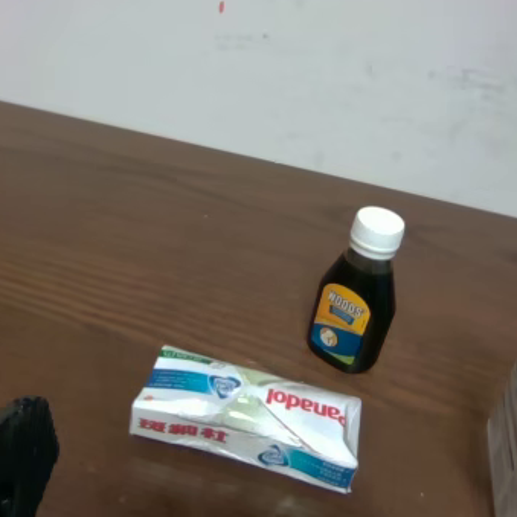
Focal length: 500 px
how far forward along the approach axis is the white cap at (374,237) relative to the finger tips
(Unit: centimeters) 19.2 centimeters.
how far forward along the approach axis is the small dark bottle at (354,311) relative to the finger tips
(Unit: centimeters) 19.3 centimeters.
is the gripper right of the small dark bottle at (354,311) Nope.
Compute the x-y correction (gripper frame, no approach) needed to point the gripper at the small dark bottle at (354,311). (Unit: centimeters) Right 4.8 centimeters, then down 10.5 centimeters.
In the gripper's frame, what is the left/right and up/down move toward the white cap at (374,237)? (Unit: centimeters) Right 5.6 centimeters, then down 5.2 centimeters.
